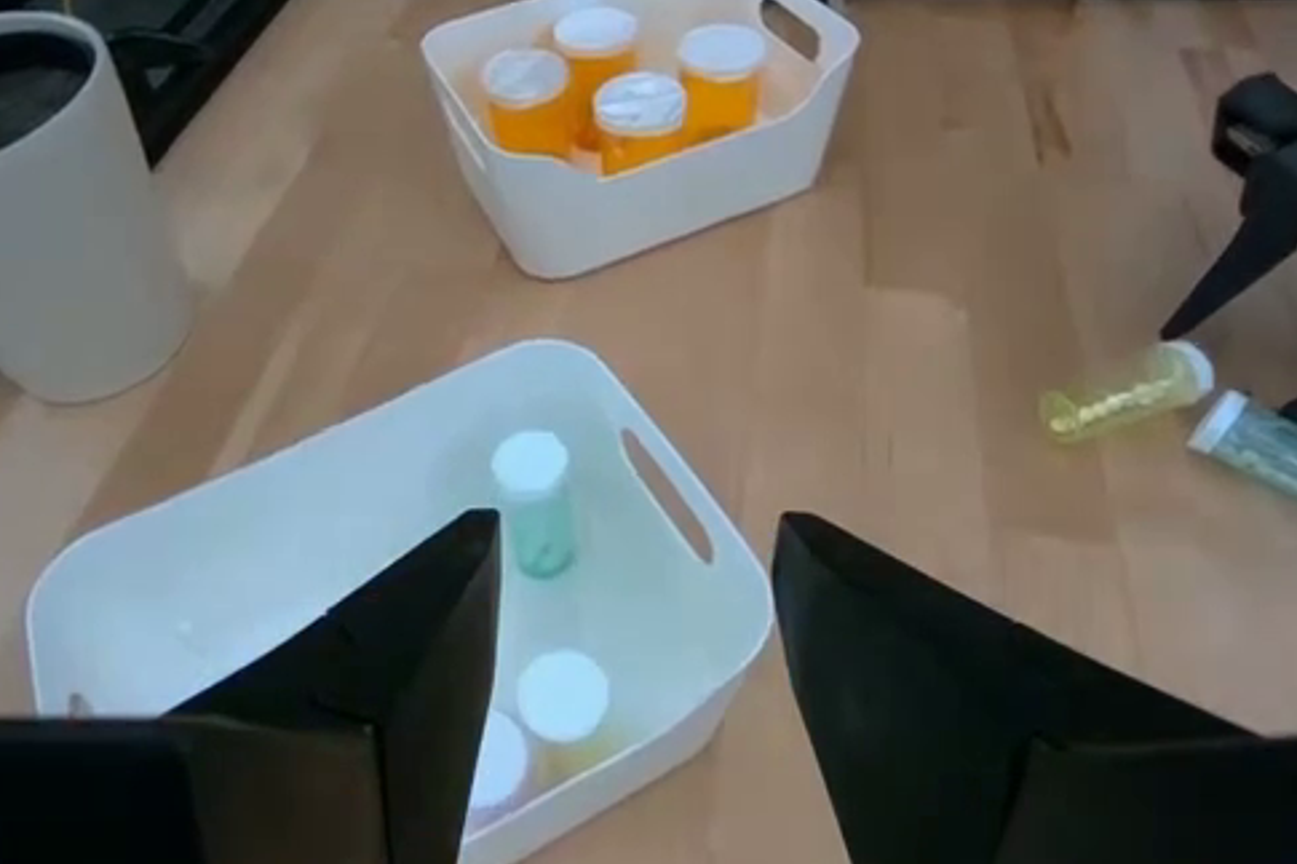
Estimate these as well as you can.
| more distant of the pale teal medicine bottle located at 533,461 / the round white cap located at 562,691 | The pale teal medicine bottle. |
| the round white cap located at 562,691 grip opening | 0.026 m. |
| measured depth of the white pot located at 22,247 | 0.342 m. |
